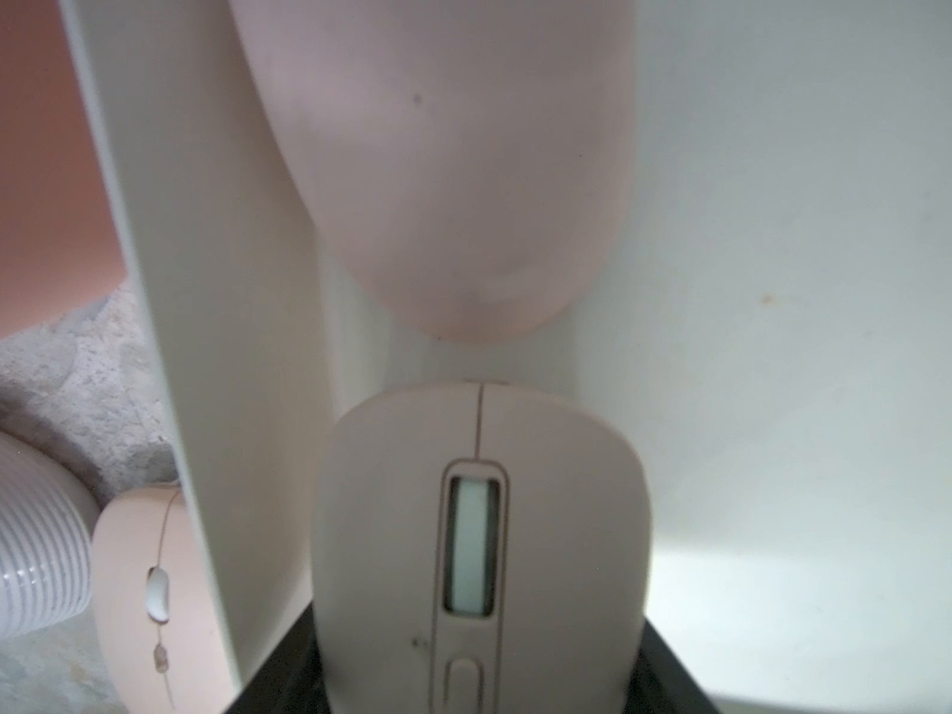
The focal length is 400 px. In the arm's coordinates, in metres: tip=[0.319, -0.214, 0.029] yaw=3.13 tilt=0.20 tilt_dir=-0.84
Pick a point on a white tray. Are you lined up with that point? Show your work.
White tray: pixel (805, 338)
Spot straight below the gripper: (479, 534)
Offset right in the picture ≈ 0.067 m
Offset up in the picture ≈ 0.057 m
Picture right, in the arm's axes = (cos(yaw), sin(yaw)) = (cos(3.13), sin(3.13)) = (-1.000, 0.012)
Picture up, in the arm's axes = (-sin(yaw), cos(yaw)) = (-0.012, -1.000)
Move = offset right × picture right + offset up × picture up = 0.067 × (-1.000, 0.012) + 0.057 × (-0.012, -1.000) = (-0.068, -0.056) m
Target = tip + move = (0.319, -0.214) + (-0.068, -0.056) = (0.251, -0.270) m
Distance to move = √((-0.068)² + (-0.056)²) = 0.088 m
Lined up (within 0.02 m)? 0.088 ≥ 0.02, so no
